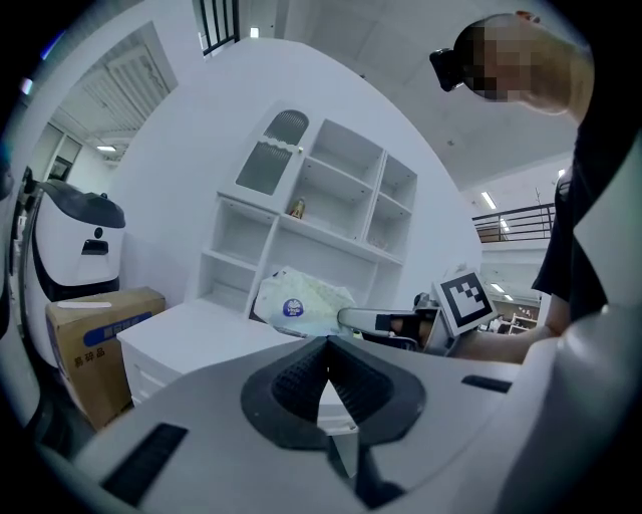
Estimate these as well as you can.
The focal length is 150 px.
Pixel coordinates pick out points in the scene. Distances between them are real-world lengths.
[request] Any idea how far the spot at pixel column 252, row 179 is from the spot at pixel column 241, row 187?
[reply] Approximately 6.0 centimetres
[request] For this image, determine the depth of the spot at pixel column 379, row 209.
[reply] Approximately 87.6 centimetres
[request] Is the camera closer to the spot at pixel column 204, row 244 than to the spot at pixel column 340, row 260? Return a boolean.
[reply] True
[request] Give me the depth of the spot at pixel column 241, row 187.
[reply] Approximately 56.6 centimetres
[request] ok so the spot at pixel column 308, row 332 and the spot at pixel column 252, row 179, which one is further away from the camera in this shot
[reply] The spot at pixel column 252, row 179
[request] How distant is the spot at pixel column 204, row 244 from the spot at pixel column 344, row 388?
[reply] Approximately 71.1 centimetres
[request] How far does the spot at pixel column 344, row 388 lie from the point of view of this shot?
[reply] Approximately 8.3 centimetres
